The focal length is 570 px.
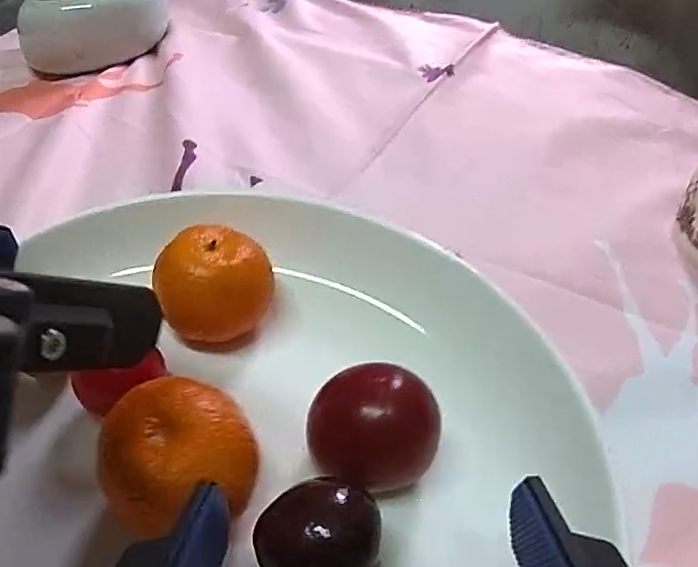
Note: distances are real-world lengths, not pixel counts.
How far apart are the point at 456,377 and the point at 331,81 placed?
0.277m

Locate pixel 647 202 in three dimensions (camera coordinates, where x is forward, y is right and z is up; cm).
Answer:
(31.6, 18.5, 5.5)

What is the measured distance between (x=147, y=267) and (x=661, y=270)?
253 millimetres

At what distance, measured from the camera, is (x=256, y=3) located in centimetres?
54.2

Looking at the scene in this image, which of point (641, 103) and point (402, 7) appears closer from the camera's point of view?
point (641, 103)

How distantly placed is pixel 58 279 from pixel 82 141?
0.857 ft

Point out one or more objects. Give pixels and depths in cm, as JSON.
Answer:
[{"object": "dark plum", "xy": [317, 541], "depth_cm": 12.3}]

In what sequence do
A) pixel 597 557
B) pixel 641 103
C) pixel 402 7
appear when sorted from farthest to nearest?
pixel 402 7, pixel 641 103, pixel 597 557

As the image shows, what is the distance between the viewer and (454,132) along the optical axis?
351 mm

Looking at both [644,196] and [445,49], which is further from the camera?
[445,49]

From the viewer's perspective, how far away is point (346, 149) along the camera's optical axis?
0.328 meters

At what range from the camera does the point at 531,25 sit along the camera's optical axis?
900 millimetres

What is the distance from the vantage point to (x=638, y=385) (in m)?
0.211

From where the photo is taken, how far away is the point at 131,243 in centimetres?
21.8

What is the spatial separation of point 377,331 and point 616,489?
0.338 feet

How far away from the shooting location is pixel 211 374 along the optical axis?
19.7cm

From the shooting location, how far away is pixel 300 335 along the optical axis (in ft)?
0.689

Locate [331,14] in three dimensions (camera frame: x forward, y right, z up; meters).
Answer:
(0.502, -0.019, 0.261)
